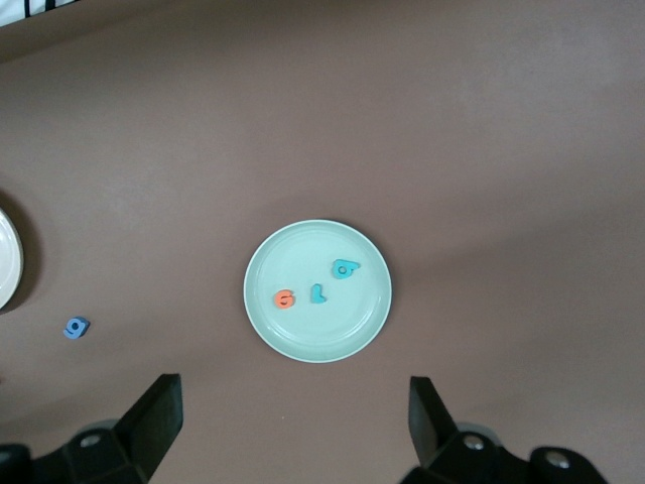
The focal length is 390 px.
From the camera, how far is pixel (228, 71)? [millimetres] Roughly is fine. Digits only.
503

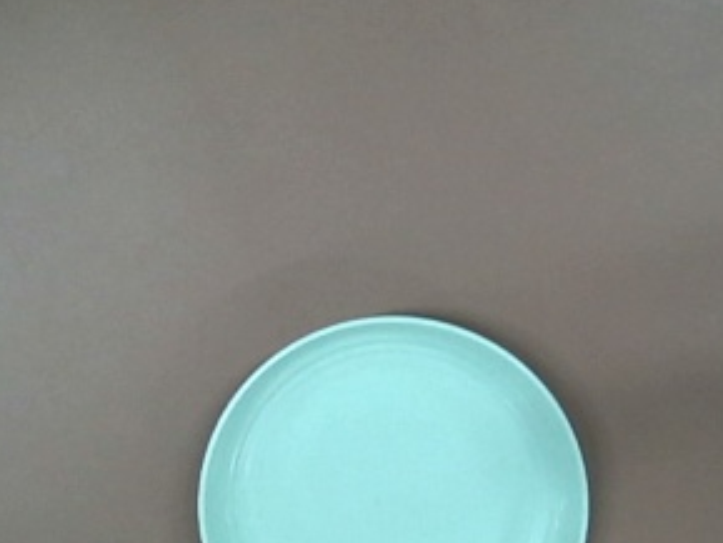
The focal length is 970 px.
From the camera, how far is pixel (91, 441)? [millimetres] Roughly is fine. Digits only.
517

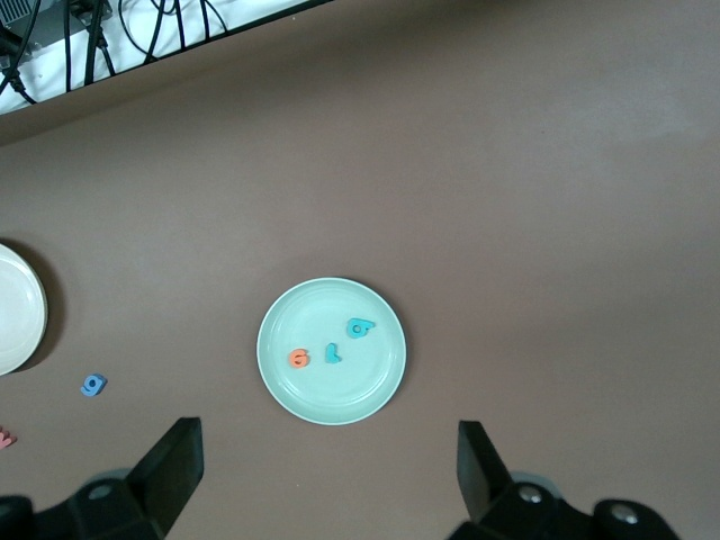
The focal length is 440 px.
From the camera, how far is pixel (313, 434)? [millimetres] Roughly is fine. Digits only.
612

